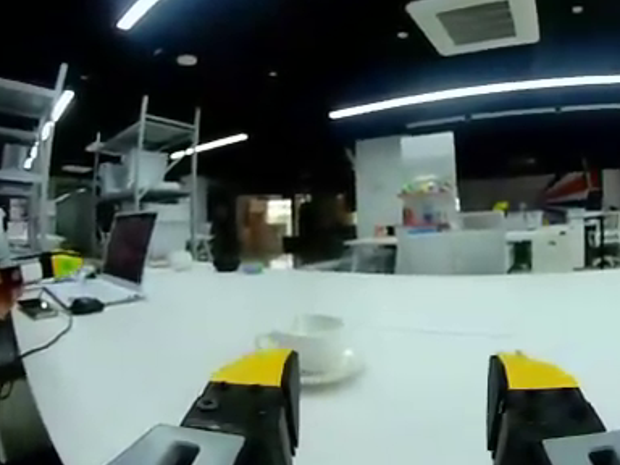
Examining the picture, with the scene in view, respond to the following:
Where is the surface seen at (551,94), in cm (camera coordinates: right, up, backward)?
(320.4, 186.4, -349.5)

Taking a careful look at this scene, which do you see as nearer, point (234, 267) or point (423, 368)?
point (423, 368)

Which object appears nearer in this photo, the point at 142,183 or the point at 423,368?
the point at 423,368

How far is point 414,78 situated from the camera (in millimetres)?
3474

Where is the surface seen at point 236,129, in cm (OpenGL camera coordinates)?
(-126.7, 163.9, -540.2)

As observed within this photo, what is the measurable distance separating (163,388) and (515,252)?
3.368m

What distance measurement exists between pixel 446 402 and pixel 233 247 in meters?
5.855

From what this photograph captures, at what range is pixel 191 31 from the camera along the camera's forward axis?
264.5cm

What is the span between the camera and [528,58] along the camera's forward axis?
264.8 cm

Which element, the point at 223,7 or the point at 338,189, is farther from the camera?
the point at 338,189

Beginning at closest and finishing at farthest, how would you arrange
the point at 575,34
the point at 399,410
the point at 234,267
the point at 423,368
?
the point at 399,410
the point at 423,368
the point at 234,267
the point at 575,34

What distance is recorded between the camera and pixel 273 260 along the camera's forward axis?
19.136 feet

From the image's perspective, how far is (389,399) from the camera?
35.6 centimetres

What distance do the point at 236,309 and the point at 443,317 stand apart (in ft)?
1.604

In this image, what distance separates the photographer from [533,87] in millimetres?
3367

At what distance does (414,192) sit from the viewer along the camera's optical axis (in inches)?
162.62

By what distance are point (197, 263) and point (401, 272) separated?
1.092 metres

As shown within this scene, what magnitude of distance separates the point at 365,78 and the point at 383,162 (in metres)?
2.252

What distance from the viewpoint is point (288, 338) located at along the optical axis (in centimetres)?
41.6

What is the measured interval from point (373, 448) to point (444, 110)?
16.664 ft

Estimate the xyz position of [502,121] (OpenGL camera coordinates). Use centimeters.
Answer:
(300.7, 174.6, -457.0)

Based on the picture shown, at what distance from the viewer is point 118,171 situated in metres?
3.112

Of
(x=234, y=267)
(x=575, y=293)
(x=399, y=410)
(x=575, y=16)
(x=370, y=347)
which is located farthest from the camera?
(x=575, y=16)
